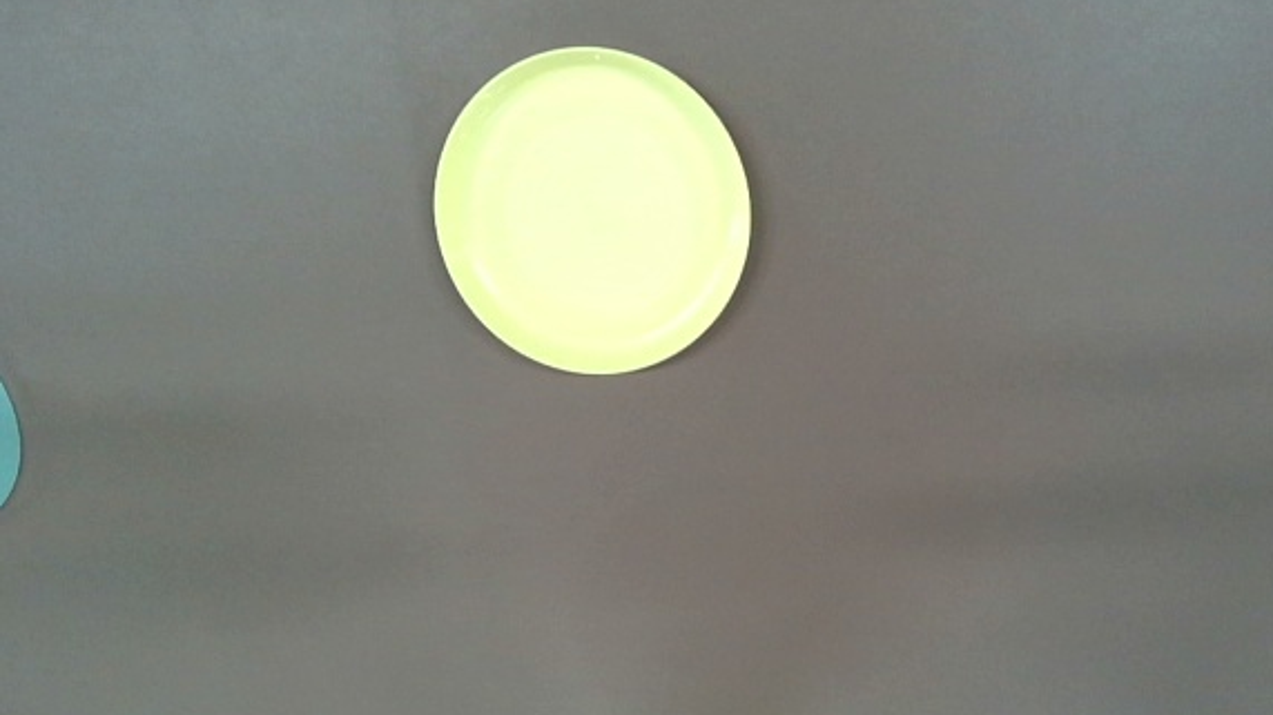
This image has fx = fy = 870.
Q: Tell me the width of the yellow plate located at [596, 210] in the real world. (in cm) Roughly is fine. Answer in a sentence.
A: To fit around the yellow plate located at [596, 210], the fingers should spread 19 centimeters.
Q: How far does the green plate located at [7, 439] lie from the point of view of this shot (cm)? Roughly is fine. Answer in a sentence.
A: The photo places the green plate located at [7, 439] at a depth of 57 centimeters.
